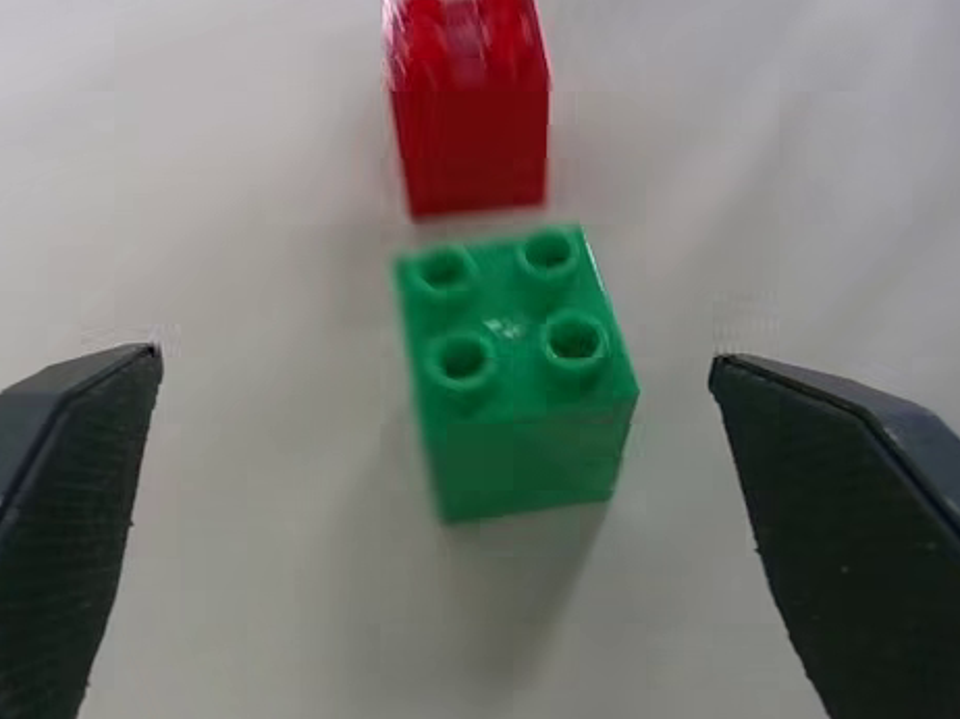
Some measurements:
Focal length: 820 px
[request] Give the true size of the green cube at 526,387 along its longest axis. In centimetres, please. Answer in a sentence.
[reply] Measured along its longest side, the green cube at 526,387 is about 5cm.
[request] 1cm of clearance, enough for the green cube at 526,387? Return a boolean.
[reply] False
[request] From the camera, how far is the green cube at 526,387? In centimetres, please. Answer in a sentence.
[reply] In camera coordinates, the green cube at 526,387 has a depth of 12cm.
